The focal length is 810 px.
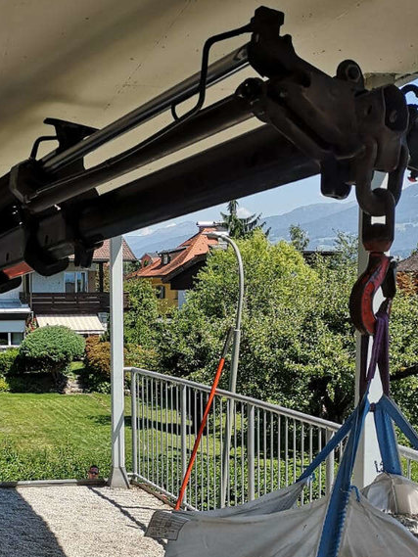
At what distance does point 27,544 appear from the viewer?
15.6 feet

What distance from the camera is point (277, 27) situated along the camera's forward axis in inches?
65.3

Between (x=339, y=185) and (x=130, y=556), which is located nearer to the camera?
(x=339, y=185)

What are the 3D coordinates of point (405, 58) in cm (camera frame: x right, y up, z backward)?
(66, 73, -292)

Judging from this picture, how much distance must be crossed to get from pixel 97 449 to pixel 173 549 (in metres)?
15.5

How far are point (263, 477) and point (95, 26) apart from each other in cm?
311

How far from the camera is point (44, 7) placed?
94.3 inches

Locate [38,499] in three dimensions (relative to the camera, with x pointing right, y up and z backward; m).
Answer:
(-1.31, -1.70, -5.99)

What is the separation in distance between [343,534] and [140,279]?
34.4 metres

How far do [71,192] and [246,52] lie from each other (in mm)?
1025

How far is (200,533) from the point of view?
1.42 meters

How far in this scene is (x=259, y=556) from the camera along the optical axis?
133cm

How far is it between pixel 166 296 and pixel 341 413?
2363cm

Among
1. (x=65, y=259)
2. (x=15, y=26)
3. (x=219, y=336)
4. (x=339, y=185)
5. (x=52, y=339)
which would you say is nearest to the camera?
(x=339, y=185)

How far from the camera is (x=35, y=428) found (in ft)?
64.1

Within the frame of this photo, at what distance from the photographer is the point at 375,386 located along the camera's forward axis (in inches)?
97.1

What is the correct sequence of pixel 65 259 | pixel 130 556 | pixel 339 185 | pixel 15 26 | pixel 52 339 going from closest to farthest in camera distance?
1. pixel 339 185
2. pixel 15 26
3. pixel 65 259
4. pixel 130 556
5. pixel 52 339

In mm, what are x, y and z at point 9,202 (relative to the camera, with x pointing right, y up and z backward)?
(-815, 306, -3314)

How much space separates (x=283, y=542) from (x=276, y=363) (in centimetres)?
1945

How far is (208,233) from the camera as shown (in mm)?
7955

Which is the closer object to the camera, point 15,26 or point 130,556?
point 15,26

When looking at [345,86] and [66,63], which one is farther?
[66,63]

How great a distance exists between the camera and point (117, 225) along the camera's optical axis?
2.45 m
